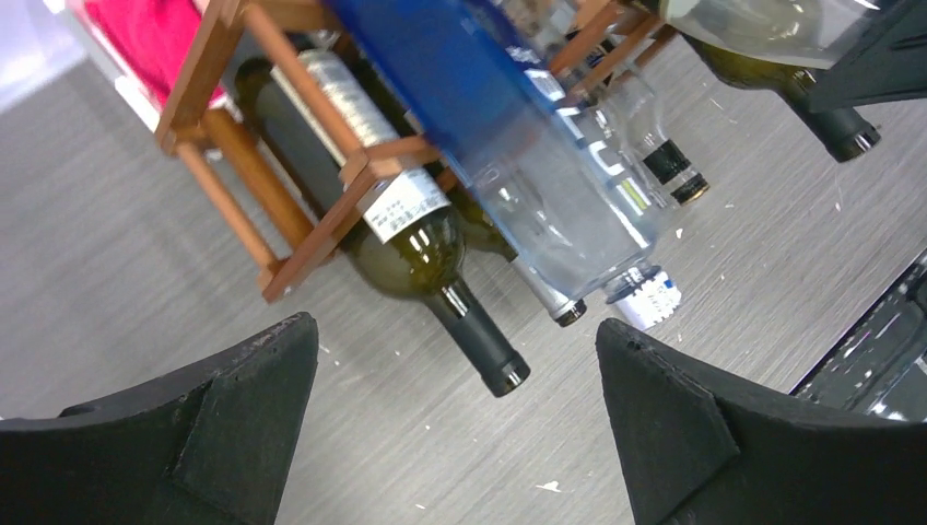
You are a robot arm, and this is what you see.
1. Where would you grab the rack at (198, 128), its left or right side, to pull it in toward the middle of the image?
right
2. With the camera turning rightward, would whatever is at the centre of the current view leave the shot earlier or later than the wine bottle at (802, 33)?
earlier
